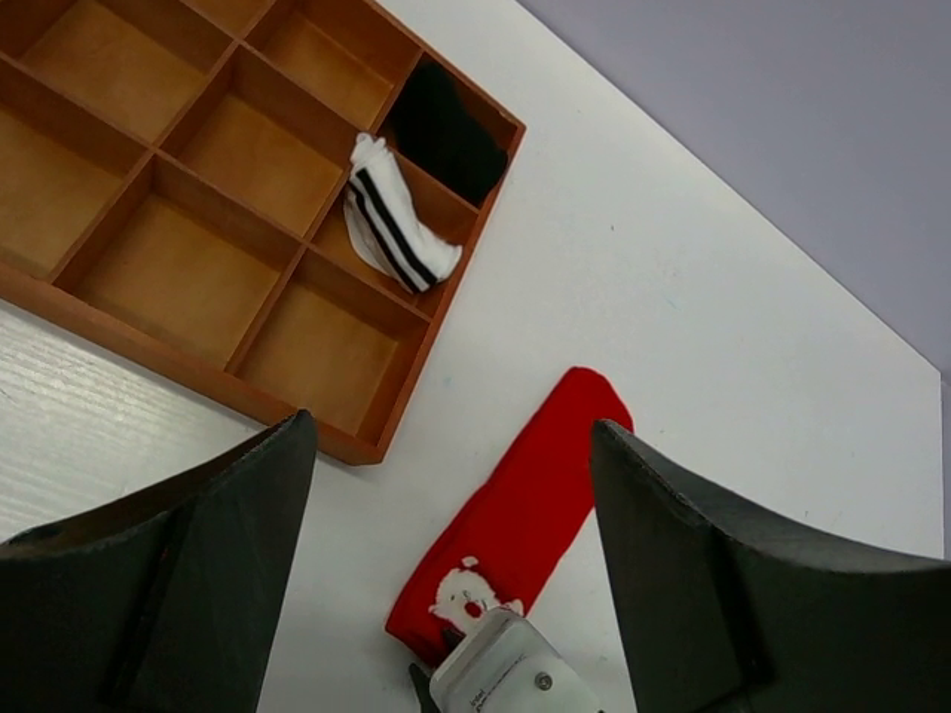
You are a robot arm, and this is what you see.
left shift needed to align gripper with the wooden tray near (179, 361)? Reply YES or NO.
YES
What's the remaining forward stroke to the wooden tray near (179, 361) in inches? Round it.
Roughly 4 inches
